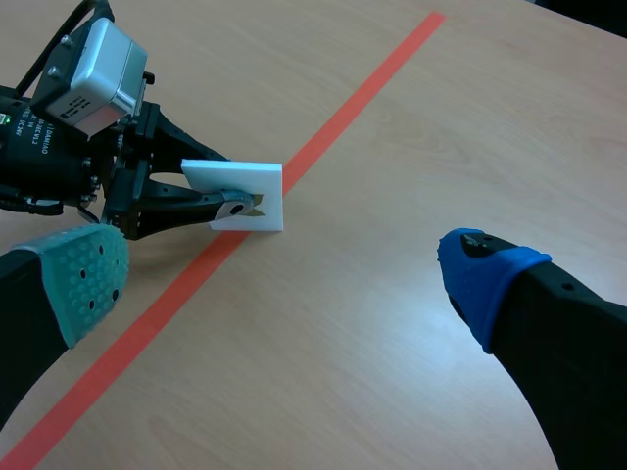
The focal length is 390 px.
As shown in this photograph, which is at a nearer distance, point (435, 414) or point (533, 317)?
point (533, 317)

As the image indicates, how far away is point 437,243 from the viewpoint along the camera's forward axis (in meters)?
0.33

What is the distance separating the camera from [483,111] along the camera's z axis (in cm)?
40.1

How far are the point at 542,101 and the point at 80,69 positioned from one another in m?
0.43

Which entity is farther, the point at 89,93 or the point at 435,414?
the point at 435,414

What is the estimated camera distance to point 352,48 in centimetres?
44.6

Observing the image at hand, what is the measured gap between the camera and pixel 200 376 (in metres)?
0.27

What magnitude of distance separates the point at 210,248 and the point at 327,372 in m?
0.14

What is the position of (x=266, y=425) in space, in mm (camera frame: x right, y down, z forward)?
(-36, 131, 259)

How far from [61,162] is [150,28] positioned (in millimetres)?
318

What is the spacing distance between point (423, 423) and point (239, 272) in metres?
0.17

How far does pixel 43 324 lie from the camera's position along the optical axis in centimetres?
8.0

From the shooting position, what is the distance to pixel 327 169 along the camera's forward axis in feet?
1.19

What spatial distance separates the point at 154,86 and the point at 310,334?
31.3 centimetres

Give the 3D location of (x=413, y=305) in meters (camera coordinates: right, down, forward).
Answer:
(0.074, 0.057, 0.300)

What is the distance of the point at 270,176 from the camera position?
263 mm

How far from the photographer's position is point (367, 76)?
42.3 centimetres

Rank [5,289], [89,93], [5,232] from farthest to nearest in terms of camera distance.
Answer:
[5,232] → [89,93] → [5,289]

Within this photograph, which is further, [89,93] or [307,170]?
[307,170]

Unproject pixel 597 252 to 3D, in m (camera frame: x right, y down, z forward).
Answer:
(0.238, 0.017, 0.325)

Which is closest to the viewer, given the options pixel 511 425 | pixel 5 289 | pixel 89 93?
pixel 5 289

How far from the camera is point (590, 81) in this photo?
0.42 m

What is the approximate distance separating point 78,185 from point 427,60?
0.38 meters
